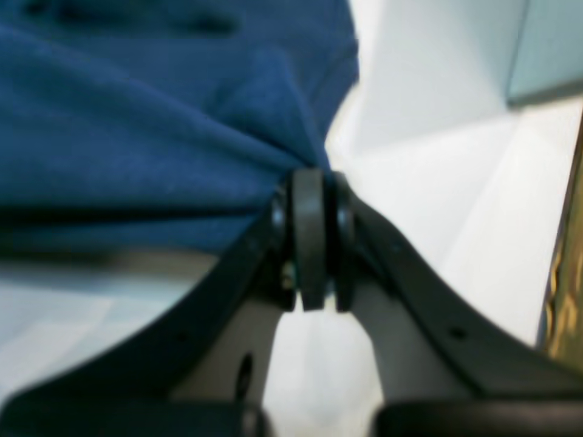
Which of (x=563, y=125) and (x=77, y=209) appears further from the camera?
(x=563, y=125)

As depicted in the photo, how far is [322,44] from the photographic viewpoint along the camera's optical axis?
189 mm

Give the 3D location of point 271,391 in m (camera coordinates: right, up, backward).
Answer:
(-0.012, -0.110, -0.213)

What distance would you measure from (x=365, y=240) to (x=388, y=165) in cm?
15.6

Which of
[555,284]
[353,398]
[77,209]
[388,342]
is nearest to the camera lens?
[388,342]

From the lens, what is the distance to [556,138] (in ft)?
0.920

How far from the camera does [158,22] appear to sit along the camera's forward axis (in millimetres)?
168

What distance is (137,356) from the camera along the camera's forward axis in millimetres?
55

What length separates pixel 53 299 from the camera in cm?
17.5

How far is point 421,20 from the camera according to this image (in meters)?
0.229

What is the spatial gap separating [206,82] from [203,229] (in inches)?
2.93

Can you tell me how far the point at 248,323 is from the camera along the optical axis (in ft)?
0.242

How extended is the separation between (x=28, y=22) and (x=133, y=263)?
4.67 inches

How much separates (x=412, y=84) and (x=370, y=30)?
47 mm

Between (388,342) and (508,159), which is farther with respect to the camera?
(508,159)

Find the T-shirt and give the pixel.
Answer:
[118, 133]

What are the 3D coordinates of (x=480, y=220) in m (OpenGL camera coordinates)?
(0.155, -0.002, -0.257)

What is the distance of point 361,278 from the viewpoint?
0.088 m
